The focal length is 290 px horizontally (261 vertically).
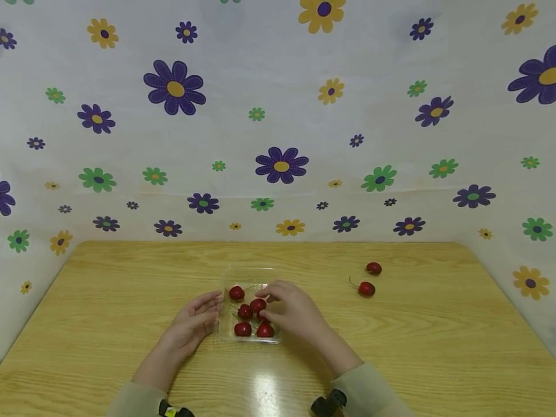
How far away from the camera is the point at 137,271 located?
646 millimetres

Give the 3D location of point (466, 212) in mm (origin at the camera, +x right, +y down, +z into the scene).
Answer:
(418, 11, 695)

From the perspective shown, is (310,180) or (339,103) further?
(310,180)

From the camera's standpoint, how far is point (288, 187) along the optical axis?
59.4 cm

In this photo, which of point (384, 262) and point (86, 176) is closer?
point (86, 176)

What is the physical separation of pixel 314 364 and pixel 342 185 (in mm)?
367

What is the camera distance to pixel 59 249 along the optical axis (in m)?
0.628

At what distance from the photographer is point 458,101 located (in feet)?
1.693

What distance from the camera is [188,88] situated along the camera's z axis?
43.0 centimetres

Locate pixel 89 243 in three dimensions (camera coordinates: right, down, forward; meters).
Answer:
(-0.494, 0.102, 0.694)

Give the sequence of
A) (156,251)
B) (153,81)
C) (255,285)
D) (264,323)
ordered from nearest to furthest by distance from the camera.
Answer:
(153,81)
(264,323)
(255,285)
(156,251)

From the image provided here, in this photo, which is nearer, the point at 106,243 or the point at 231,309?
the point at 231,309

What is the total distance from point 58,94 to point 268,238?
0.541m

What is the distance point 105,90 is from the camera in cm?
43.3

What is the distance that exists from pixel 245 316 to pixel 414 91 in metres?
0.532

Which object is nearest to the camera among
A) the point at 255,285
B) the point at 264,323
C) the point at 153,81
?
the point at 153,81

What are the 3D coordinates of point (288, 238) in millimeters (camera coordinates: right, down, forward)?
(24, 85, 735)

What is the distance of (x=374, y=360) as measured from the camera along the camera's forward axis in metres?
0.534

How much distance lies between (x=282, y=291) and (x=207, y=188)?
274mm

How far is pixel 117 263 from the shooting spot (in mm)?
661

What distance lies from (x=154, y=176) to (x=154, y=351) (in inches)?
14.13

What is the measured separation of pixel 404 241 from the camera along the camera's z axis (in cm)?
75.8

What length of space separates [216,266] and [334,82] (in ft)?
1.606
